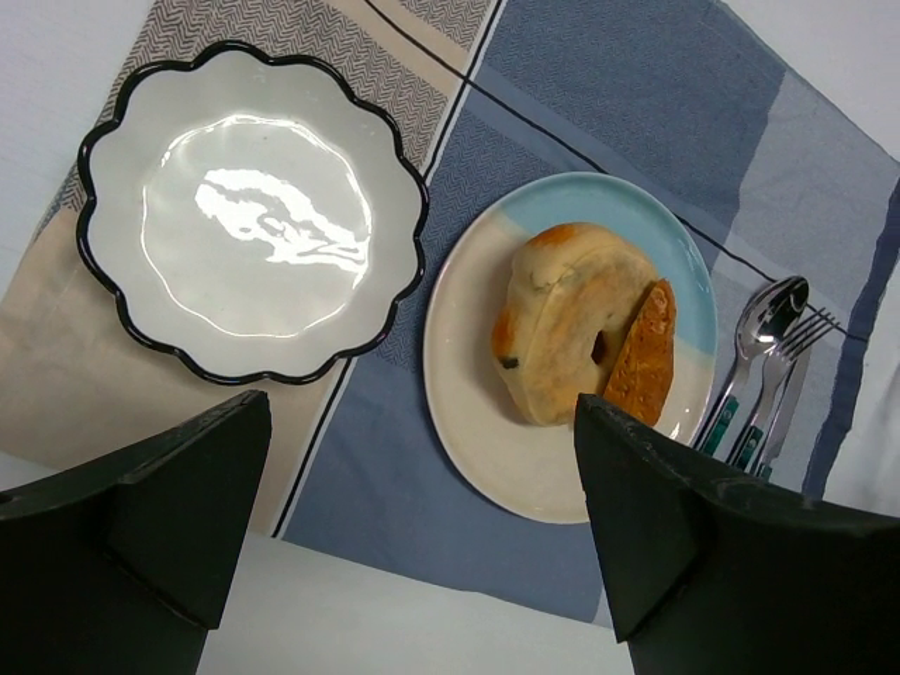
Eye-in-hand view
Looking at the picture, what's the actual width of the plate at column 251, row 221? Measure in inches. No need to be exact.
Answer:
roughly 5 in
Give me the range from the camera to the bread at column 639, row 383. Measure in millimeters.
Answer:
297 mm or so.
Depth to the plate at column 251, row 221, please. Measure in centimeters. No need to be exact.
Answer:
26 cm or so.
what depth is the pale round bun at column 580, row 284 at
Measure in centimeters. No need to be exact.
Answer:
About 26 cm.
